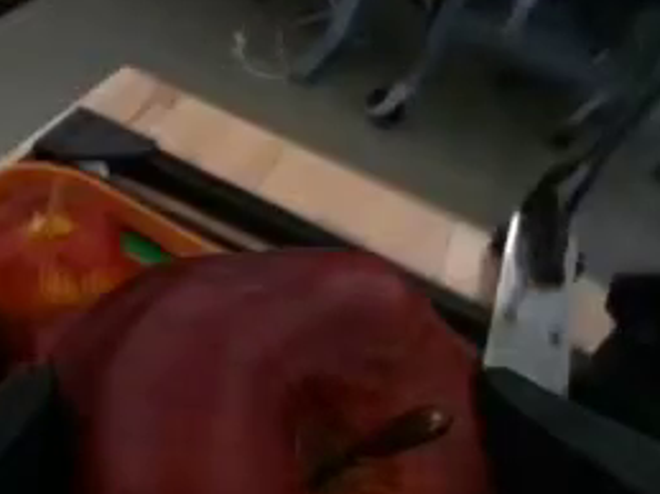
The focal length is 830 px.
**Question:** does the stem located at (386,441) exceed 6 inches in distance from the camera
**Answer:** no

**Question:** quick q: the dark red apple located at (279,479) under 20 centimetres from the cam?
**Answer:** yes

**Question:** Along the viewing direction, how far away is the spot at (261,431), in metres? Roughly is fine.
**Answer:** around 0.09 metres

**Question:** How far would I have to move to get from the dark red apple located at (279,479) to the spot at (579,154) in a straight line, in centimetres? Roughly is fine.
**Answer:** around 284 centimetres

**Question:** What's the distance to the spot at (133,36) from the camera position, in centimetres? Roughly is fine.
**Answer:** around 246 centimetres

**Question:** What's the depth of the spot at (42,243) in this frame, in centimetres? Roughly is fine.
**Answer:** around 33 centimetres

